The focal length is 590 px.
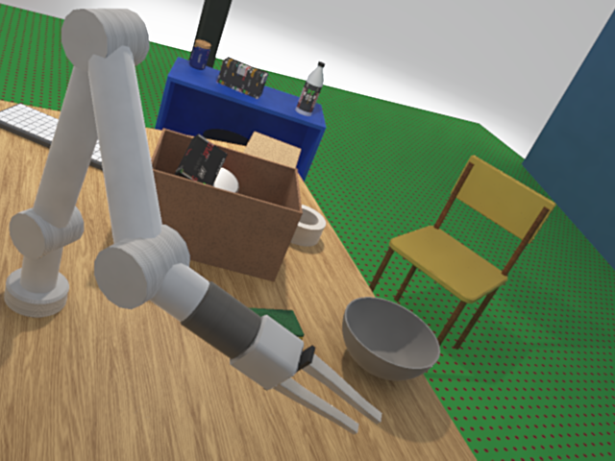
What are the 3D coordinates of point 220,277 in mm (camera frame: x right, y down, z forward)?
(-171, 92, 1149)

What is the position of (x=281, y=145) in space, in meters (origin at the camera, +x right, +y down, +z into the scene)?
(-0.074, -0.238, 1.638)

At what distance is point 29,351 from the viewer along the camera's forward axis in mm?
831

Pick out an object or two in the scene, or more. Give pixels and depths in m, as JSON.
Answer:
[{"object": "bowl", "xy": [388, 339], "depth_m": 1.151}, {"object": "box", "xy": [201, 161], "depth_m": 1.137}]

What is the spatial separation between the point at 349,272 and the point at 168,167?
18.35 inches

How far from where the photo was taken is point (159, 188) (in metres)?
1.07

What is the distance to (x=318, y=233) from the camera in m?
1.37

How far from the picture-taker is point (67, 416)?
76.7cm

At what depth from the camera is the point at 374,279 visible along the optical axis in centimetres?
265.7

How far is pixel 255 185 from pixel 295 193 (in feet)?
0.42

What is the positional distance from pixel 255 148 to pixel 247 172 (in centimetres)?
28.7

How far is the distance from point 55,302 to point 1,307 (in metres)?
0.08

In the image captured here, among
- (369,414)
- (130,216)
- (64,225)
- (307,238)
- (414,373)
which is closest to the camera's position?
(130,216)

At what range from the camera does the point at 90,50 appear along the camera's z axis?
672mm

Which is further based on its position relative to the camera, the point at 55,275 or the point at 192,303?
the point at 55,275

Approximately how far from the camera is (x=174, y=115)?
2504mm

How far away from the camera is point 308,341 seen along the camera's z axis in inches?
42.58

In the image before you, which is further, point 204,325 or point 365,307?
point 365,307
